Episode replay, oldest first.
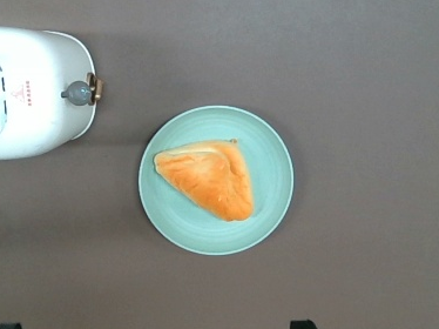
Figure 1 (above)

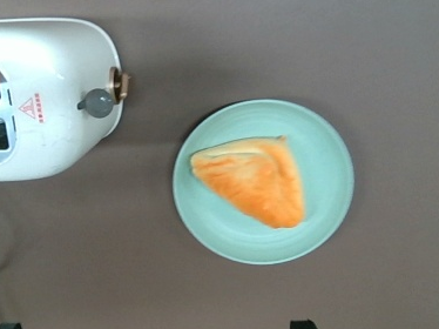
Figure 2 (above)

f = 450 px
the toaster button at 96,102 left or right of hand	left
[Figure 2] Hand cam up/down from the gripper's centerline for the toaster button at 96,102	up
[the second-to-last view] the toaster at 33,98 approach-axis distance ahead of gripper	28.4 cm
